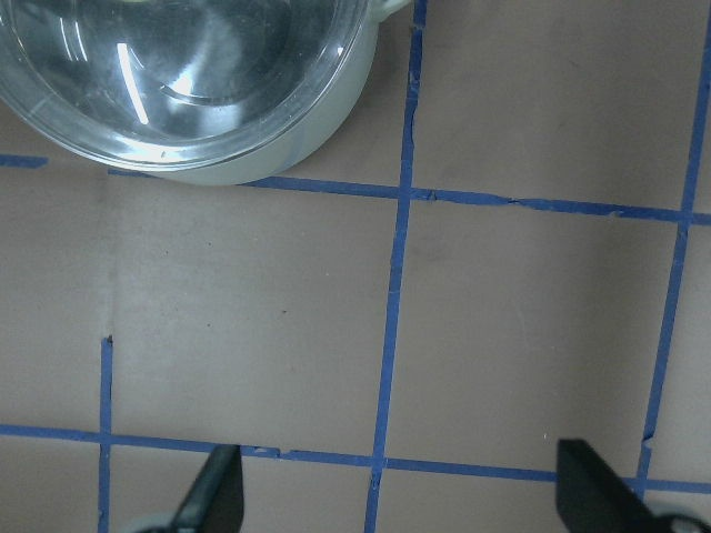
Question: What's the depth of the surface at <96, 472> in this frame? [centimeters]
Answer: 46.6

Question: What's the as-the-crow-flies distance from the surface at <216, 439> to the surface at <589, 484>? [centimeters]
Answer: 39.7

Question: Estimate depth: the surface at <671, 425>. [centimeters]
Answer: 45.5

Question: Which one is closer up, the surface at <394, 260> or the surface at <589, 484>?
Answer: surface at <589, 484>

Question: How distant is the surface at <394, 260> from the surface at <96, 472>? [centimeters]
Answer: 33.1

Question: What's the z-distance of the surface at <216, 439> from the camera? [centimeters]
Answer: 46.1

